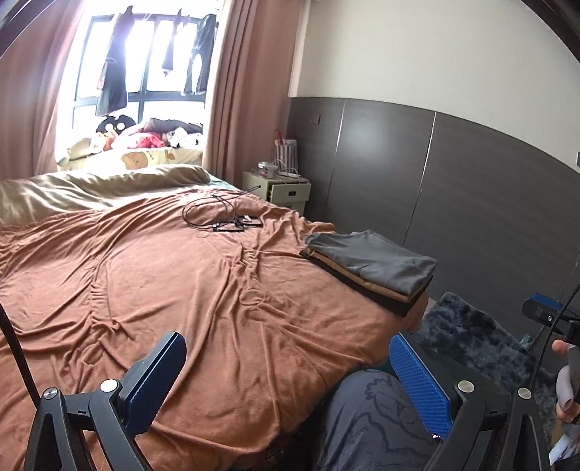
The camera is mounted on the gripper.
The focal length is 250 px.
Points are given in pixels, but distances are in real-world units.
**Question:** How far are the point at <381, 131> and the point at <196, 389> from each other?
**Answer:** 1.638 meters

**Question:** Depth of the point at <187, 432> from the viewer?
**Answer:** 0.210 meters

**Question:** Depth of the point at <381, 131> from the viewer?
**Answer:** 1.428 meters

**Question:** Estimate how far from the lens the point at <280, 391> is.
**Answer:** 0.303 meters

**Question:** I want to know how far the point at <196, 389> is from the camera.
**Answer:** 0.279 meters

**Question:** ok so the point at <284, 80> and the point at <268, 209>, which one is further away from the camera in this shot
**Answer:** the point at <284, 80>

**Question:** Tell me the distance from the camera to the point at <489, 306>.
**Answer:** 1.053 meters

